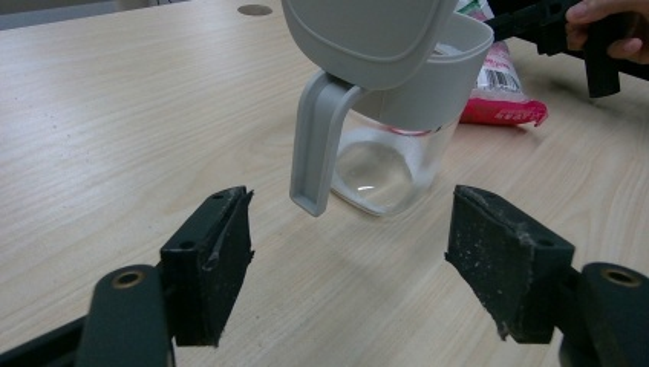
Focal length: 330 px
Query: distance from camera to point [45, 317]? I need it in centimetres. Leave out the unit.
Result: 14.8
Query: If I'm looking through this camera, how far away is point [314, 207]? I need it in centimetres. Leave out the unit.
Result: 17.2
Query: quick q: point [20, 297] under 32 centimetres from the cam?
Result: Yep
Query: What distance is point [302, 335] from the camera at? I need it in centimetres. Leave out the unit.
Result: 15.3
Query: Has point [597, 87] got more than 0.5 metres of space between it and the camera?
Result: Nope
